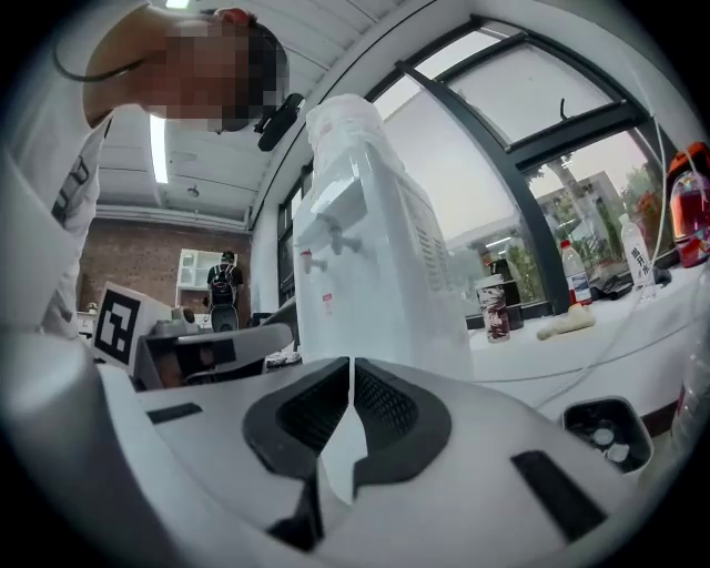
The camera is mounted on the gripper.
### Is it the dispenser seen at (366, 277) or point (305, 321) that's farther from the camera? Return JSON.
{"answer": "point (305, 321)"}

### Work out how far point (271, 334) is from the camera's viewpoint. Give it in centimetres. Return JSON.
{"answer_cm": 13.1}

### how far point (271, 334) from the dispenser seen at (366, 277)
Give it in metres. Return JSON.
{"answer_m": 0.168}

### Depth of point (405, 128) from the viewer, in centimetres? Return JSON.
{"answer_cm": 92.9}

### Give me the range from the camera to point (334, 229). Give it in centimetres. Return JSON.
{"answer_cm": 26.2}

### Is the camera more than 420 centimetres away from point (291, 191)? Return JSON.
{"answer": false}

